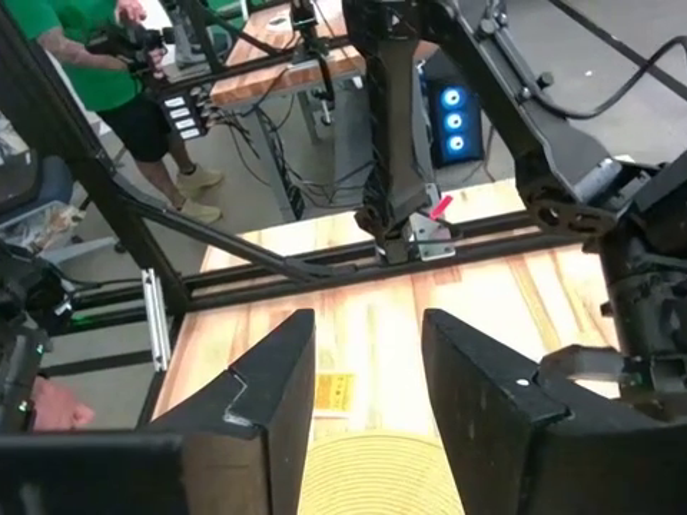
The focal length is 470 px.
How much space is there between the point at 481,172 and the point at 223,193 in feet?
4.55

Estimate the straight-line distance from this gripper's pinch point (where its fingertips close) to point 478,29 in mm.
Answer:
357

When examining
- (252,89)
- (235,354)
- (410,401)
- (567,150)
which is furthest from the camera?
(252,89)

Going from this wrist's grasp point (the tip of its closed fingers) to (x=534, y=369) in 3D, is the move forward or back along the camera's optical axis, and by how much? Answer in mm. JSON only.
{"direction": "back", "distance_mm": 33}

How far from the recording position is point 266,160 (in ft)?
5.90

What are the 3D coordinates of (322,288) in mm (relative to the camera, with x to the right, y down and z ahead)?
(-33, 48, 730)

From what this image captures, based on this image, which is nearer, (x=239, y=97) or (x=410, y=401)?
(x=410, y=401)

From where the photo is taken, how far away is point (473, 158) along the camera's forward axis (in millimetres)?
2369

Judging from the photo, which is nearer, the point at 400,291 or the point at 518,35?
the point at 400,291

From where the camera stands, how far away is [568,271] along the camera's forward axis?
2.102ft

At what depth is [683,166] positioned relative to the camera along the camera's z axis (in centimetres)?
31.4

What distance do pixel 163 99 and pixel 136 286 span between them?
3.587ft

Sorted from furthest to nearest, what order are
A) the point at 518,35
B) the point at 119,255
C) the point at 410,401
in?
the point at 518,35
the point at 119,255
the point at 410,401

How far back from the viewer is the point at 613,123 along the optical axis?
93.76 inches

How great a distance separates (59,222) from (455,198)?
2.23 m

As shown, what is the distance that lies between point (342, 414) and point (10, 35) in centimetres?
55.3

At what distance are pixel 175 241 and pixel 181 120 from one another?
1055 mm

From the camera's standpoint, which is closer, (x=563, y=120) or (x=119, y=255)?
(x=563, y=120)

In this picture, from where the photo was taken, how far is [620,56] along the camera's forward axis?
113.48 inches

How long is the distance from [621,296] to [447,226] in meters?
0.38

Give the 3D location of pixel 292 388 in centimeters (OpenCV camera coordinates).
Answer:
(-0.8, 2.0, 7.0)

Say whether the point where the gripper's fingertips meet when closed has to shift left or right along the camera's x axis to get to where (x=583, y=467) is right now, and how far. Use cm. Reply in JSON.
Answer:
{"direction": "right", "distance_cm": 1.9}

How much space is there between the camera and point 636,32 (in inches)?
121.12

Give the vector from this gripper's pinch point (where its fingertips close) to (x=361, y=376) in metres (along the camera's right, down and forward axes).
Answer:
(0.015, 0.135, 0.486)

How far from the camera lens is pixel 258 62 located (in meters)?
1.64

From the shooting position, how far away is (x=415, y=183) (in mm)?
589

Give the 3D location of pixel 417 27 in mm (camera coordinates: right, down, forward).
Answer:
(64, -201, 403)
